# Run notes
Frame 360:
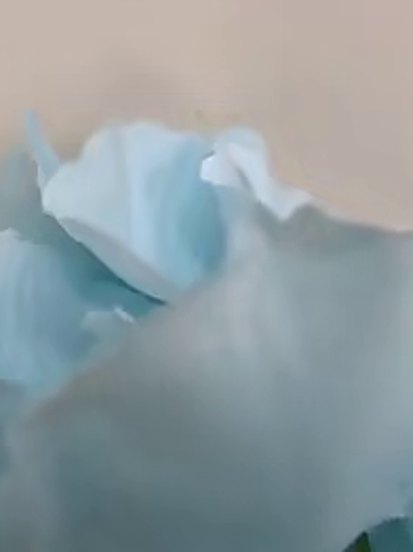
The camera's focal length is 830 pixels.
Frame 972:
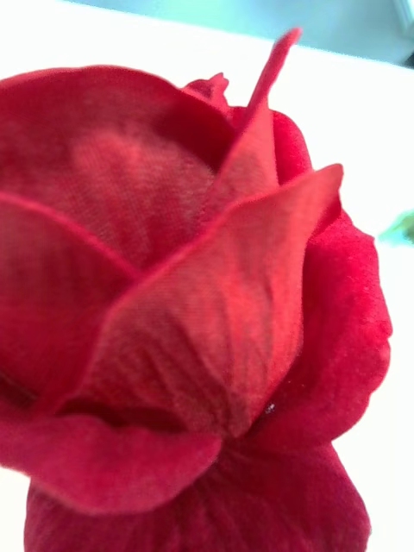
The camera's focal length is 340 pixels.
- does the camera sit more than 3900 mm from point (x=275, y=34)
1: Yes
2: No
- 2
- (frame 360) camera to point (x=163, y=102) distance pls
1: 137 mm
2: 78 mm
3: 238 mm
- 1
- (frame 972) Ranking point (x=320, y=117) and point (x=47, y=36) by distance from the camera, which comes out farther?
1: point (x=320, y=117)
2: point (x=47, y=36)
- 1
